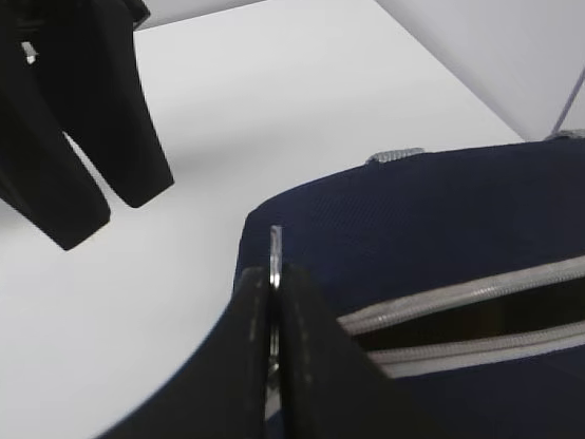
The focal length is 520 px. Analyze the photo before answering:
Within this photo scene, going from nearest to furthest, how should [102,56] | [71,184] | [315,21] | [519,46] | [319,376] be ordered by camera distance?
[319,376], [71,184], [102,56], [519,46], [315,21]

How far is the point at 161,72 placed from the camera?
652mm

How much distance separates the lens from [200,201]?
0.506 meters

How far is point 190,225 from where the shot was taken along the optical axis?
48.6cm

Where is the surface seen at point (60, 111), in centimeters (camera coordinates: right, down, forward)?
(-9.7, -4.5, 21.4)

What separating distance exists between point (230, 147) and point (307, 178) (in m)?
0.097

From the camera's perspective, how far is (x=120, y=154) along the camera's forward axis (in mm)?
212

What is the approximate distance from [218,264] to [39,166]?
29.8cm

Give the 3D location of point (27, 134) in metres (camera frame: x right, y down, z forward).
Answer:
(-0.082, -0.026, 0.159)

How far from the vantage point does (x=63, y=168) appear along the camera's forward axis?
0.544ft

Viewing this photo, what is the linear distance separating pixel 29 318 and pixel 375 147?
1.191 feet

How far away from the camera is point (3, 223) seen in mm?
496

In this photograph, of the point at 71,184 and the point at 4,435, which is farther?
the point at 4,435

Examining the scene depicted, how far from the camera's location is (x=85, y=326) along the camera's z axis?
42.1 cm

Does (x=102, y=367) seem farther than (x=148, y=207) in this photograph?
No

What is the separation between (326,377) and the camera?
0.250 feet

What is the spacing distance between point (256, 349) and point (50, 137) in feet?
0.381

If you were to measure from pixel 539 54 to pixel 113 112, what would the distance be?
45.3cm

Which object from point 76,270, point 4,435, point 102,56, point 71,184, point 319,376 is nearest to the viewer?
point 319,376

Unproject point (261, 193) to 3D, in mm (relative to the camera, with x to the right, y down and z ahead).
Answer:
(-31, -26, 509)

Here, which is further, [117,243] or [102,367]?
[117,243]

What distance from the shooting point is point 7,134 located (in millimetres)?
157

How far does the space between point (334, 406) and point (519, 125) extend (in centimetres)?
56.7
